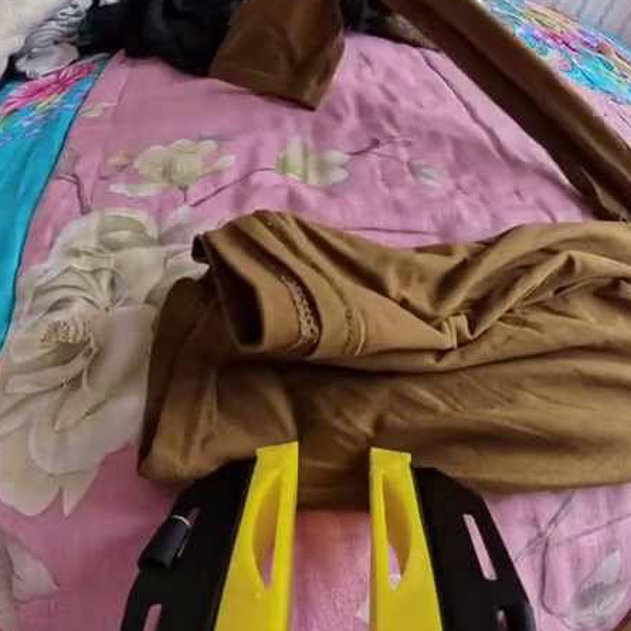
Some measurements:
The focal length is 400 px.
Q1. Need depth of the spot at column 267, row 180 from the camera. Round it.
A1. 10 in

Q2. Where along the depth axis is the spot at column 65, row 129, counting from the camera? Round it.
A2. 12 in

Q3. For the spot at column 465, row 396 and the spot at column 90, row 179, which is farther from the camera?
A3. the spot at column 90, row 179

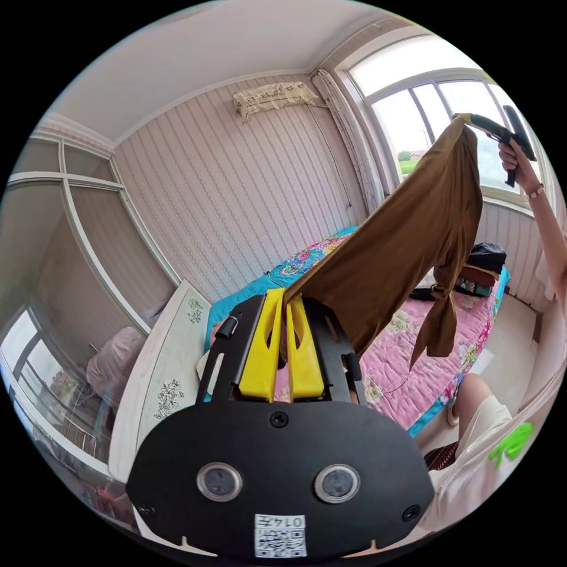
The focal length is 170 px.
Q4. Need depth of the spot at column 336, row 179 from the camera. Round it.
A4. 72 in

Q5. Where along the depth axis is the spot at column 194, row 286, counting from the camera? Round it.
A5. 72 in

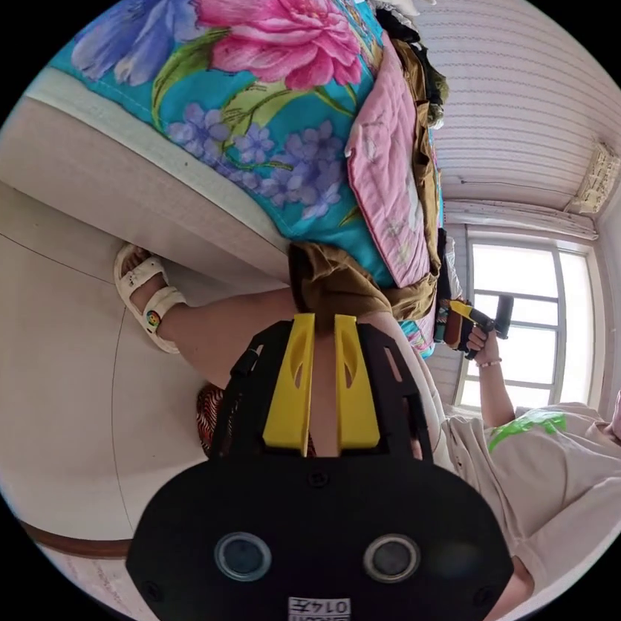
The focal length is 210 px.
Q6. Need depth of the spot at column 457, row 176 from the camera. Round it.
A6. 65 in

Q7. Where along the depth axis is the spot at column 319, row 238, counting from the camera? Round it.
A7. 6 in

